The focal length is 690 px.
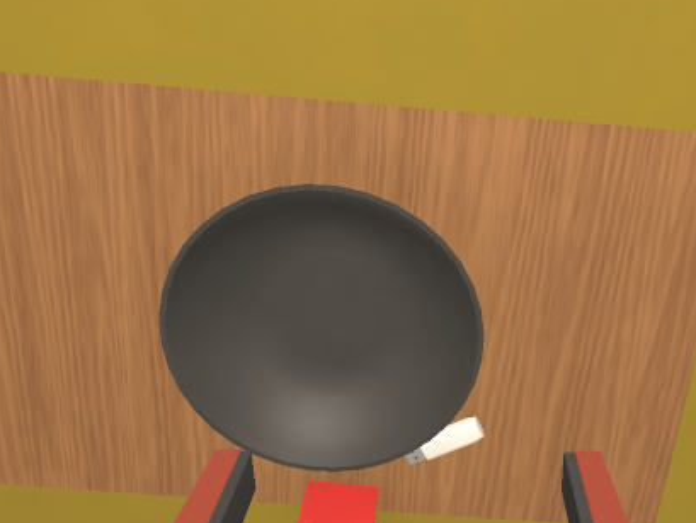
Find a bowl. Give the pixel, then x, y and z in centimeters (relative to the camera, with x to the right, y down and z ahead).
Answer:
[320,327], at (-1.4, 3.7, 39.5)

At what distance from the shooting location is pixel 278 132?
1.176ft

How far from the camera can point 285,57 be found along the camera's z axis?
1.127 feet

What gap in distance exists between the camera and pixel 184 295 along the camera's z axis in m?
0.37

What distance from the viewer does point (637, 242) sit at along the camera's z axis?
35.5 cm

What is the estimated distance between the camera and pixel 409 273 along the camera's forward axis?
372 millimetres

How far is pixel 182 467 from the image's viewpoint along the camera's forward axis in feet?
1.48

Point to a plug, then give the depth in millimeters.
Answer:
[448, 440], 407 millimeters

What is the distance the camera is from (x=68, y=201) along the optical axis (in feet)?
1.28

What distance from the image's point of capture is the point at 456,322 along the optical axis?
363 millimetres
